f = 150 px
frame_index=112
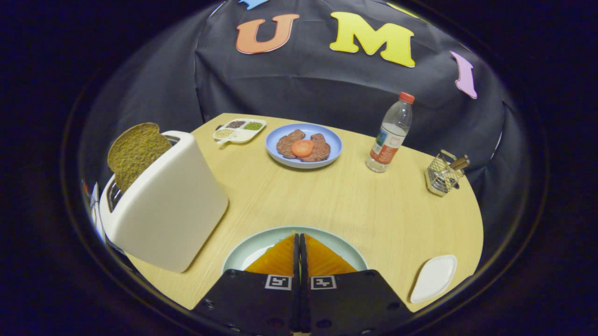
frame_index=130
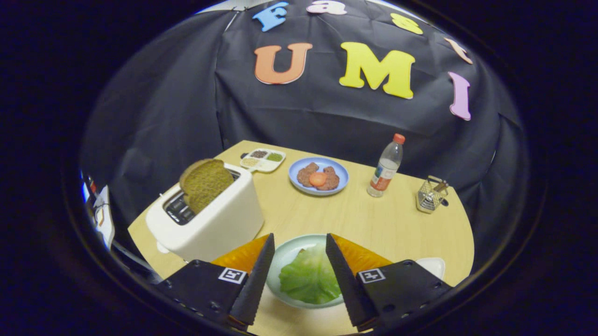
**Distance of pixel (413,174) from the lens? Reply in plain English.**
Pixel (413,174) sits about 26.8 in away.

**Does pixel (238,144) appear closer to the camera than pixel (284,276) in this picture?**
no

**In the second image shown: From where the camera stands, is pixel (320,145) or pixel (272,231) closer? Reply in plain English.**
Looks like pixel (272,231).

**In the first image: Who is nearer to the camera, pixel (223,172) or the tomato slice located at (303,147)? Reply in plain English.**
Pixel (223,172) is in front.

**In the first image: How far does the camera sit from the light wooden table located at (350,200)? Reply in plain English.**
I'd say 11.3 in.

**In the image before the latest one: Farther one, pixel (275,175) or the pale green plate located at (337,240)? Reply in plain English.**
My answer is pixel (275,175).

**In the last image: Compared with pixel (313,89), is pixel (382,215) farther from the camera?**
no

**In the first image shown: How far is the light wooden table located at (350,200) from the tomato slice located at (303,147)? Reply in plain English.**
I'd say 7.4 in.

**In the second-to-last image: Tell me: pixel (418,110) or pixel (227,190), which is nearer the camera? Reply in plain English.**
Looks like pixel (227,190).

